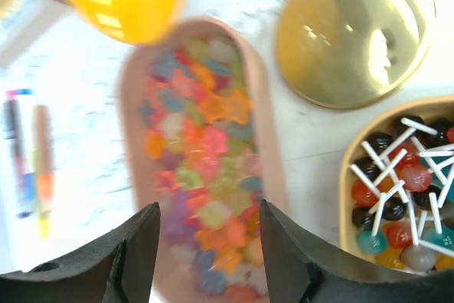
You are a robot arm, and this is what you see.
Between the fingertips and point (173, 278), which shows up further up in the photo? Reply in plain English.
In the photo, the fingertips appear further up.
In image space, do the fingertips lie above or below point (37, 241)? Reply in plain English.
The fingertips appear above point (37, 241) in the image.
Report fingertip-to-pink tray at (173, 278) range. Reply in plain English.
Something like 10.2 centimetres.
